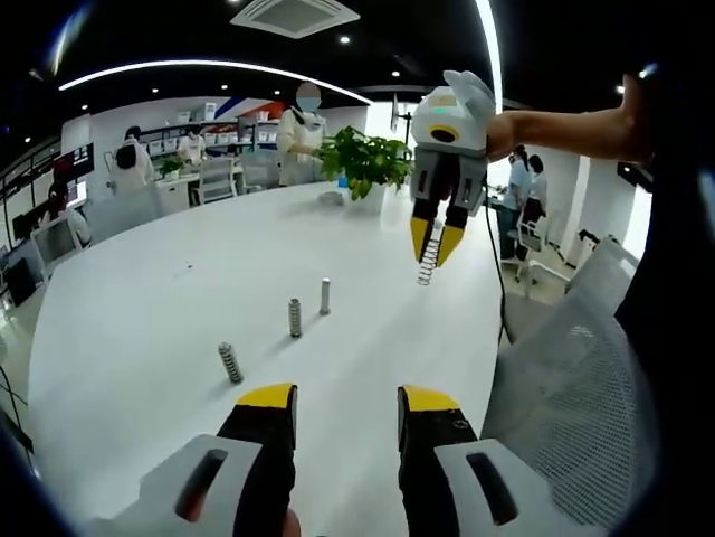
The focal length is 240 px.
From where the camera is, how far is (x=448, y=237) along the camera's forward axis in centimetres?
22.7

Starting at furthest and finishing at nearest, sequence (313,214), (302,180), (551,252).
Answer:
(551,252) → (302,180) → (313,214)

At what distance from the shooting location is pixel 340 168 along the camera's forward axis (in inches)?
32.51

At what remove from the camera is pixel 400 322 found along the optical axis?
0.354 m

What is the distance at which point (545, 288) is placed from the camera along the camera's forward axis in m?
2.209

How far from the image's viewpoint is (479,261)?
60.8cm

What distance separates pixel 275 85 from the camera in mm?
4322

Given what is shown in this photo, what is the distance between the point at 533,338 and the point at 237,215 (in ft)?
3.022

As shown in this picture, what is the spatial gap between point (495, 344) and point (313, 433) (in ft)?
0.988

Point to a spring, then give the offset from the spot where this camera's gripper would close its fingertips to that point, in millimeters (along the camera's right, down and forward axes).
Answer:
(427,255), offset (79, -83, 130)

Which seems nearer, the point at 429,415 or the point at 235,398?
the point at 429,415

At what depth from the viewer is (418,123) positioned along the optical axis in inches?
6.92

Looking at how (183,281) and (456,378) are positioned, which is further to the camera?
(183,281)

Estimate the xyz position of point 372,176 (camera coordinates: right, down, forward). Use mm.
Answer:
(75, -363, 783)

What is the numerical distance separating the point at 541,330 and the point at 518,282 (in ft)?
9.094

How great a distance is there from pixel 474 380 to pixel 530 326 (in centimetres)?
81.7

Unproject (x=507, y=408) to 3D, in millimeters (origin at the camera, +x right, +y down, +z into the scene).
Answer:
(205, 170, 224)

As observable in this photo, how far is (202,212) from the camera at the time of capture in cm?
82.7
